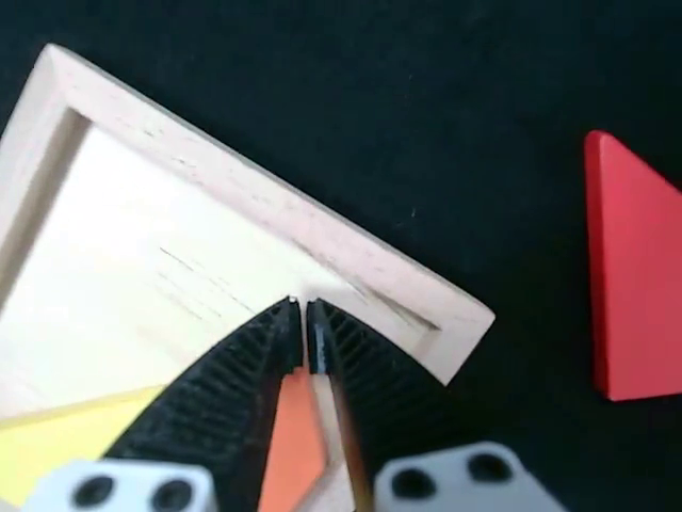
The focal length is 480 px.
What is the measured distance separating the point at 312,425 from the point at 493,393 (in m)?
0.051

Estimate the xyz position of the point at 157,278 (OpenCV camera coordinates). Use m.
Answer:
(-0.047, 0.008, 0.130)

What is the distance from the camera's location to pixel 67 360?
5.26 inches

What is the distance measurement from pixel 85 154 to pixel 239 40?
0.048m

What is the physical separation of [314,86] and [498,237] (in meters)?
0.061

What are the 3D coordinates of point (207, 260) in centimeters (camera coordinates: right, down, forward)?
(-3.4, 0.3, 12.9)

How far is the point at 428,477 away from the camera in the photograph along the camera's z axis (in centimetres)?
7.5

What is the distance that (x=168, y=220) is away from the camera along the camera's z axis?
0.127m

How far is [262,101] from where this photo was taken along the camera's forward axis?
12.2 cm

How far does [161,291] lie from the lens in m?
0.130

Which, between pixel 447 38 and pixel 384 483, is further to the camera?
pixel 447 38

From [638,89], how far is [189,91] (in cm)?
11.2

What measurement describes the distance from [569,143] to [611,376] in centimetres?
6.3

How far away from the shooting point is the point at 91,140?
0.122m

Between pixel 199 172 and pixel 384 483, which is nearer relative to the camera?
pixel 384 483

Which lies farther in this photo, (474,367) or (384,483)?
(474,367)

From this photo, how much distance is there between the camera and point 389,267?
0.124 metres

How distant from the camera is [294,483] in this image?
136 mm

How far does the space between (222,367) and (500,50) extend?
0.327 feet

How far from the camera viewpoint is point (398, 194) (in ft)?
0.414

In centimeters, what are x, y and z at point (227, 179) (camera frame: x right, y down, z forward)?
(-2.7, -1.7, 12.2)
